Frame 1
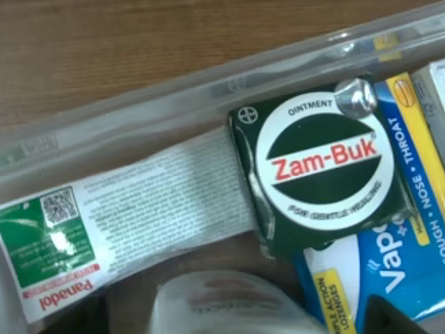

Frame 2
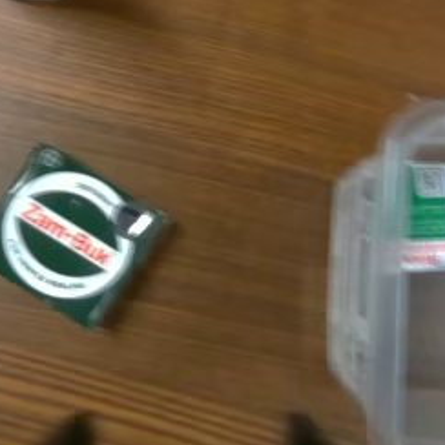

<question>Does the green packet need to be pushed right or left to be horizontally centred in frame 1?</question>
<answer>Left</answer>
